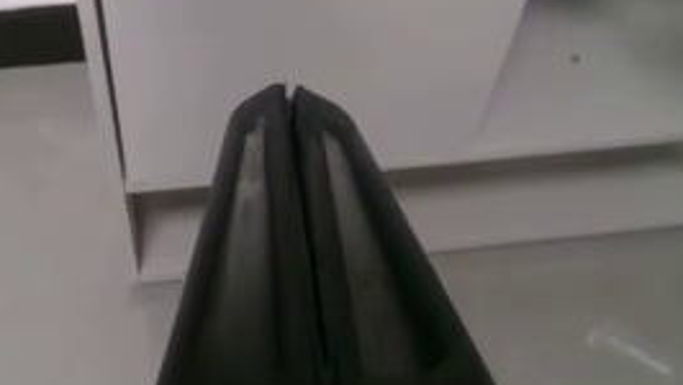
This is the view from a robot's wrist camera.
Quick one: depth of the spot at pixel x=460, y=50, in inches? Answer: 17.4
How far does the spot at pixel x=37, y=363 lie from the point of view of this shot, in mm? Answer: 531
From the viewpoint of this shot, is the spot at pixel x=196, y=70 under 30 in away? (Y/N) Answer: Y
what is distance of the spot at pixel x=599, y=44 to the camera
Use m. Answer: 0.583
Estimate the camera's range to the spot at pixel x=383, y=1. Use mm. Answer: 400
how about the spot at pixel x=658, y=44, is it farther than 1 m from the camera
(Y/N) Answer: N
